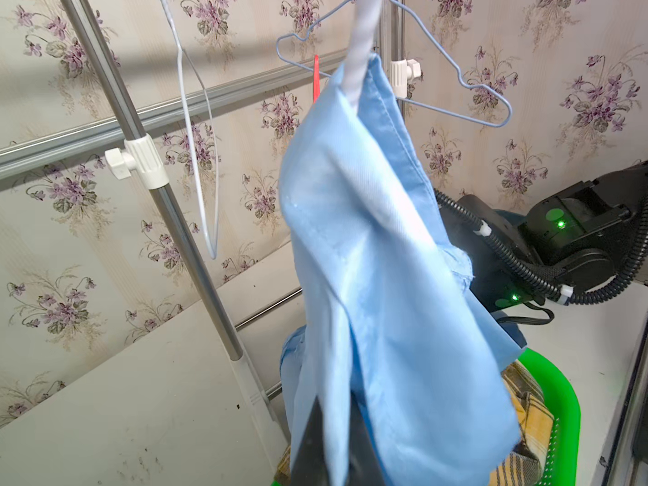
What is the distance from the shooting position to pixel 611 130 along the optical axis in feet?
1.885

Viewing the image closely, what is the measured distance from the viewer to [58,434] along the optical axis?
53.6cm

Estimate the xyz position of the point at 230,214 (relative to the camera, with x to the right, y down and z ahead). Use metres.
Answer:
(-0.223, -0.065, 0.752)

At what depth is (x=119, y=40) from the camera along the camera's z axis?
0.513 metres

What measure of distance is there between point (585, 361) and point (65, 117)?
0.916 meters

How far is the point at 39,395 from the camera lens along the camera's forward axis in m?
0.599

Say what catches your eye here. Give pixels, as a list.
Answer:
- blue wire hanger (459, 77)

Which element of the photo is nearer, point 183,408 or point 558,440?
point 558,440

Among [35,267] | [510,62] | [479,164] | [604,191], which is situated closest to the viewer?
[604,191]

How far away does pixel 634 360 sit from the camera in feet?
1.588

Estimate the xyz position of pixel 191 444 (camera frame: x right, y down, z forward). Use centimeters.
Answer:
(-20.2, 28.7, 49.2)

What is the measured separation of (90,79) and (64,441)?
0.549 m

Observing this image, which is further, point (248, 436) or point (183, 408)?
point (183, 408)

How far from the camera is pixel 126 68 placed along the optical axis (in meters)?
0.532

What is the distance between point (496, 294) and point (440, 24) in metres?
0.691

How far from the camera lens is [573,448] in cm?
33.5

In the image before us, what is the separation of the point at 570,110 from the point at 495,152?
175mm

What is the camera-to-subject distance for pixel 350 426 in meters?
0.076
